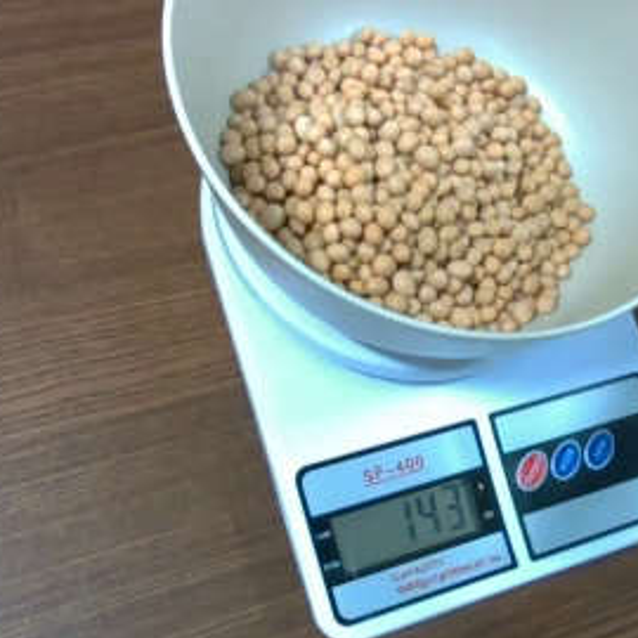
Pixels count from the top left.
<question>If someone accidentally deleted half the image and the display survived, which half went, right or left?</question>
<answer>left</answer>
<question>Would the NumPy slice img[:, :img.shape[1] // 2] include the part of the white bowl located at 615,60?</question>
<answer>no</answer>
